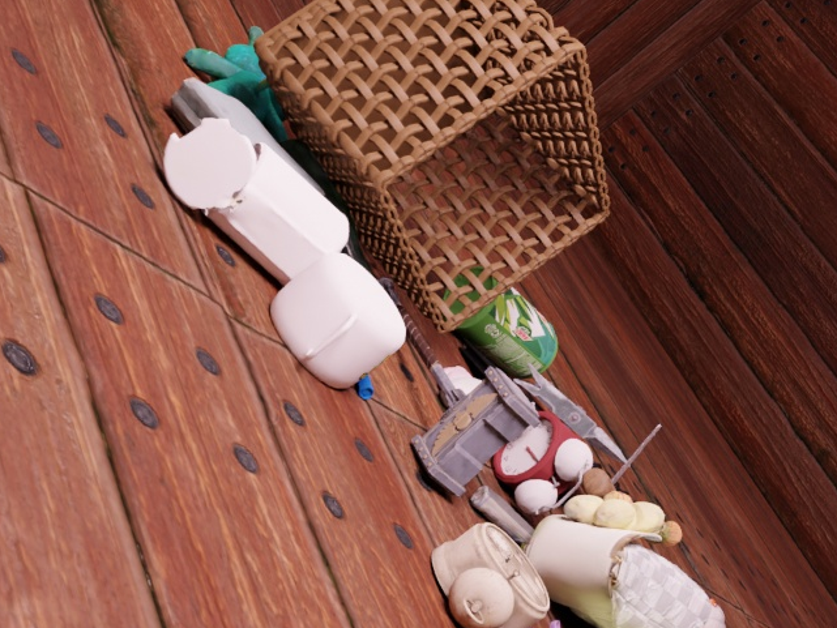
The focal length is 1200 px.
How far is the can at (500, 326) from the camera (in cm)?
142.6
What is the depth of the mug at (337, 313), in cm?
93.2
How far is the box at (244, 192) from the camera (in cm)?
93.9
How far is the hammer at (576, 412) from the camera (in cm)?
135.0
